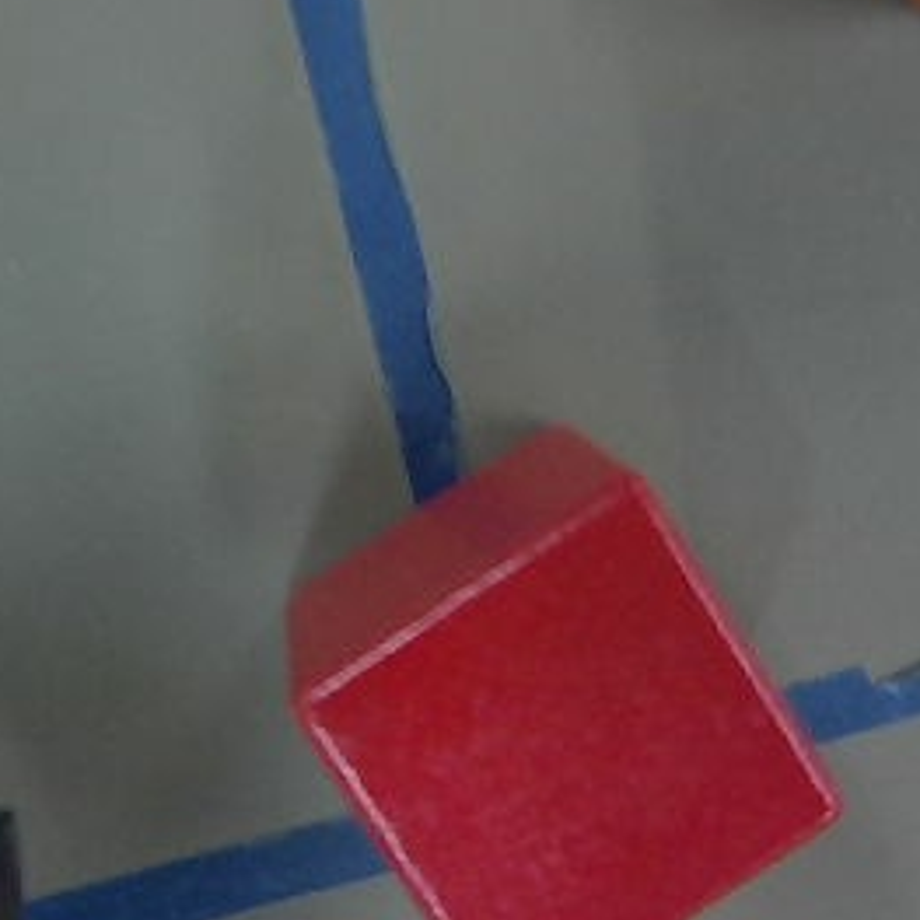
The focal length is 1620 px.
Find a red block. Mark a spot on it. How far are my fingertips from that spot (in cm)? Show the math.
Where the fingertips would meet: pixel (502, 838), depth ≈ 16.0 cm
Red block: pixel (564, 750), depth ≈ 21.0 cm
Forward = object depth − fingertip depth = 21.0 − 16.0 = 5.0 cm
Right of the fingertips ≈ 1.2 cm
Down from the fingertips ≈ 0.7 cm
Total distance = √(forward² + right² + down²) = √(5.0² + 1.2² + 0.7²) = 5.2 cm
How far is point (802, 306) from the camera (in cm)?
26.0
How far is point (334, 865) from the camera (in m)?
0.26
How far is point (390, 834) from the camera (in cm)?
20.7
